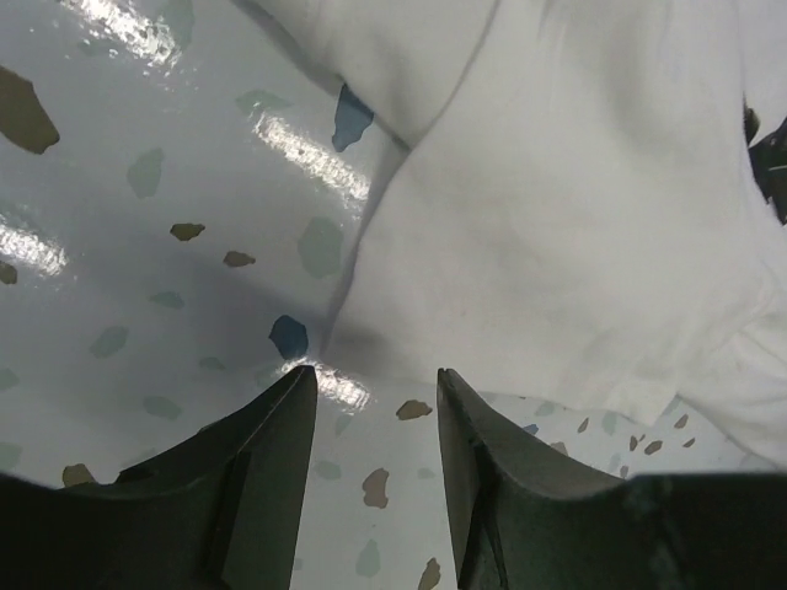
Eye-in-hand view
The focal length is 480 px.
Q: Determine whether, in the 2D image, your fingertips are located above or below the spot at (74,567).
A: Above.
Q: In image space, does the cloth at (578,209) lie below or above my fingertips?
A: Above.
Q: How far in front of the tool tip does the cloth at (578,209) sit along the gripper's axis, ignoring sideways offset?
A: 68 millimeters.
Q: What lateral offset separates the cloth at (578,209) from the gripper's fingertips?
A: Right: 77 millimeters.
